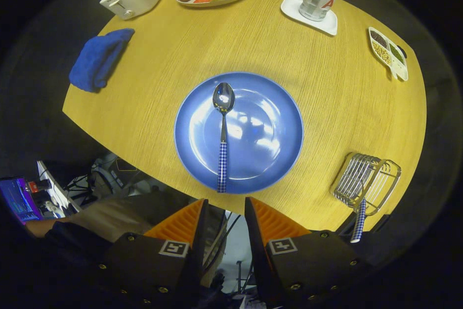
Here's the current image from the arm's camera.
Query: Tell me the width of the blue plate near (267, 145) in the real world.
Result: Probably around 19.9 cm.
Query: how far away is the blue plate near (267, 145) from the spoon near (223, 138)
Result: Around 7.2 cm.
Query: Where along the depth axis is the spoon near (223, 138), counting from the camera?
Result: 25.1 cm from the camera.
